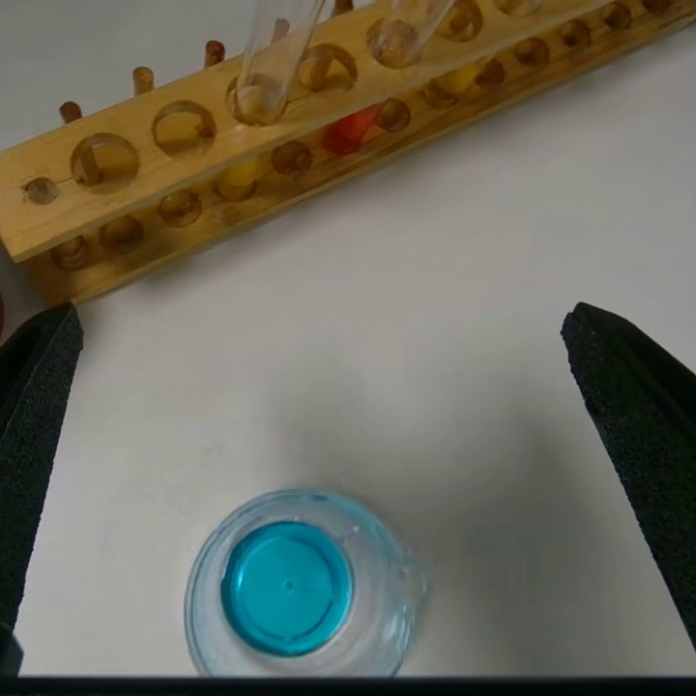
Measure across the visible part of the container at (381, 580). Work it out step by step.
True size ≈ 10.8 cm
Edges: (187, 583), (425, 583)
Apparent size = 425 - 187 = 238 px
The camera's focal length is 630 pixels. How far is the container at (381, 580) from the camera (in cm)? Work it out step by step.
Distance = focal length · true size / apparent size = 630 · 10.8 / 238 = 28.6 cm
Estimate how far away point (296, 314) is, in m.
0.302
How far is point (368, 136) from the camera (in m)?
0.311
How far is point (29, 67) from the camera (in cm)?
30.9
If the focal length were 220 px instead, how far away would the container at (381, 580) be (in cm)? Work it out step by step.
Distance = focal length · true size / apparent size = 220 · 10.8 / 238 = 10.0 cm
